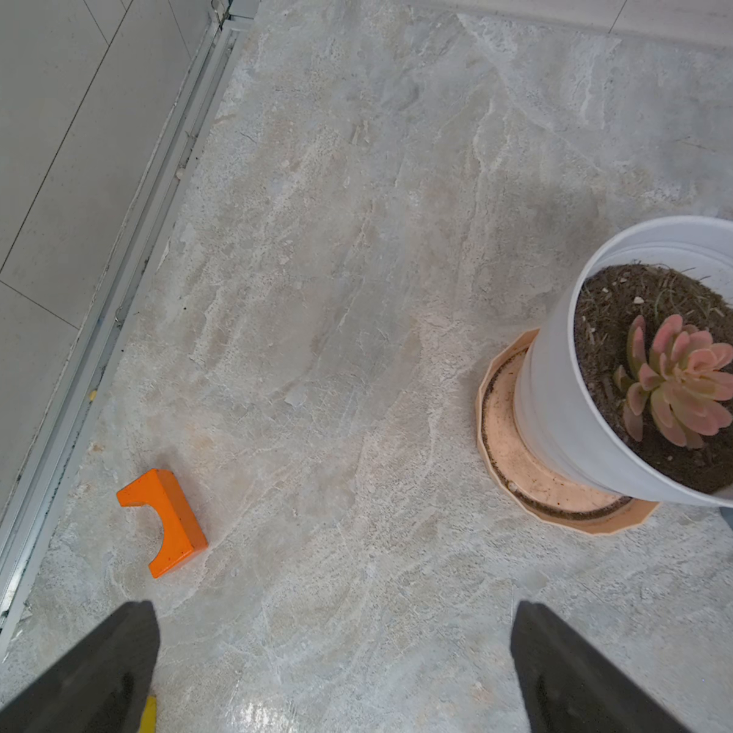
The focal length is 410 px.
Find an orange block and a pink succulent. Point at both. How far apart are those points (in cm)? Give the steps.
Orange block: at (153, 490), depth ≈ 26.8 cm
Pink succulent: at (683, 385), depth ≈ 20.1 cm
Gap across the image ≈ 29.7 cm
Depth gap = 26.8 - 20.1 = 6.7 cm
Distance = √(gap across the image² + depth gap²) = √(29.7² + 6.7²) = 30.4 cm
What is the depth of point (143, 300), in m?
0.340
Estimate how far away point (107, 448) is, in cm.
30.7
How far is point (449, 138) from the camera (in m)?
0.363
